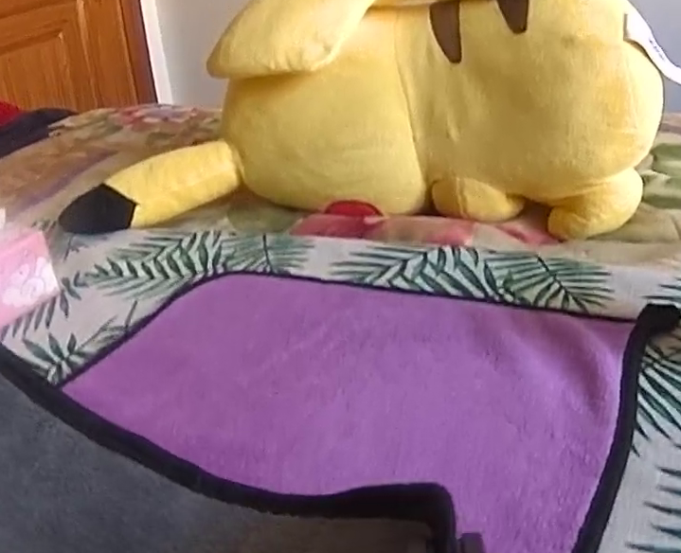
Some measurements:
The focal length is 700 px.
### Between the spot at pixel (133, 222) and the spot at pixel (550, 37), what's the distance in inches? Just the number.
14.5

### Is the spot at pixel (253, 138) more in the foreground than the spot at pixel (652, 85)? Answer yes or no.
No

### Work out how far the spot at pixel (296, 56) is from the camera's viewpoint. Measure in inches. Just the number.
21.4

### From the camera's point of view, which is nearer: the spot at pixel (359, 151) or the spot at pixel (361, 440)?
spot at pixel (361, 440)

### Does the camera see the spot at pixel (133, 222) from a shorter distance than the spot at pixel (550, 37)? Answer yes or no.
No

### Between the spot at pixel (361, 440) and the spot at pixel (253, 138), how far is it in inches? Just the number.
14.1

